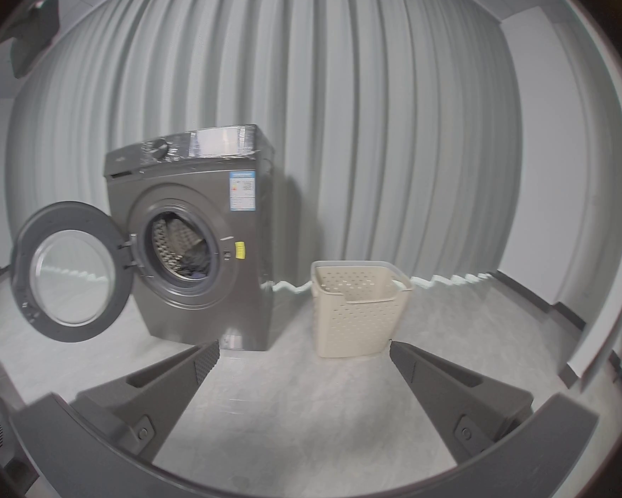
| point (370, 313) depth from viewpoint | 64.1 cm |
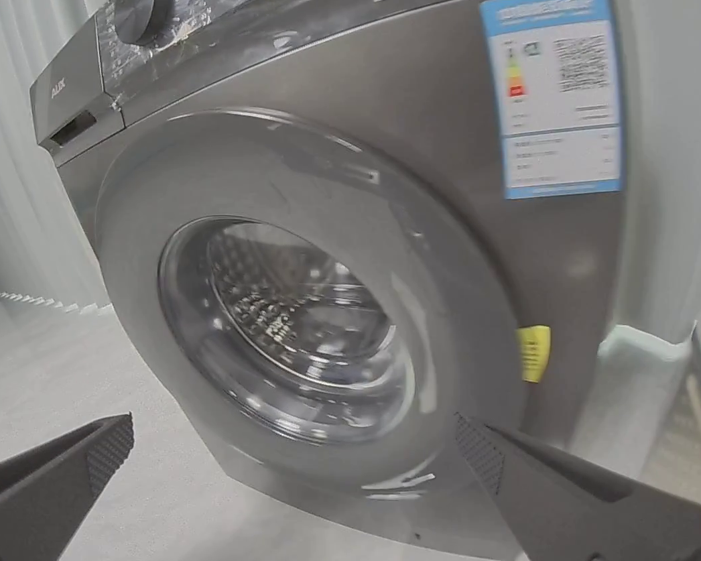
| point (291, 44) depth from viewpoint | 18.5 cm |
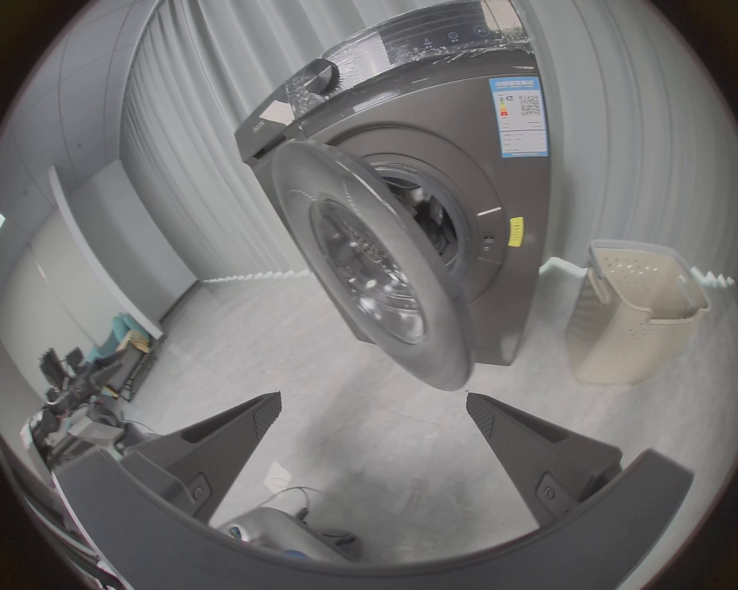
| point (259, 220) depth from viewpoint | 129.9 cm |
